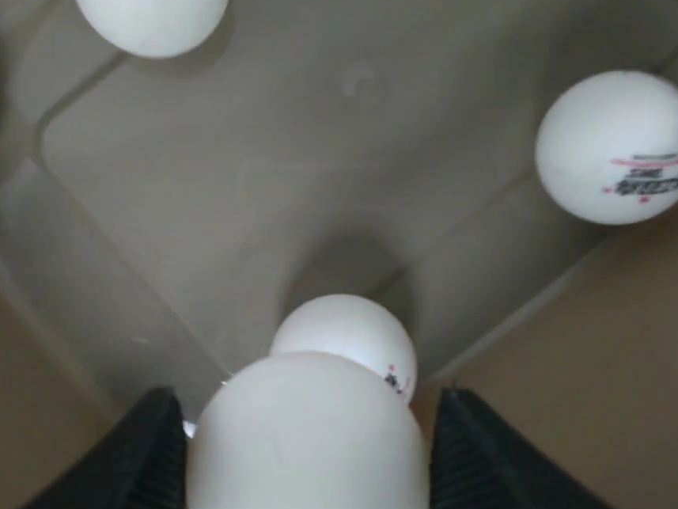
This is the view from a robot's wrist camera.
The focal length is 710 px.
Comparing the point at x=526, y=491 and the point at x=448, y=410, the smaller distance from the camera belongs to the point at x=526, y=491.
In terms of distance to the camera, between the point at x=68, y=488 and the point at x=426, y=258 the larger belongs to the point at x=426, y=258.
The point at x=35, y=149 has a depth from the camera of 198 mm.
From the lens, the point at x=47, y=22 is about 194 mm away.
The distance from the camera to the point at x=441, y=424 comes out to 111 mm.
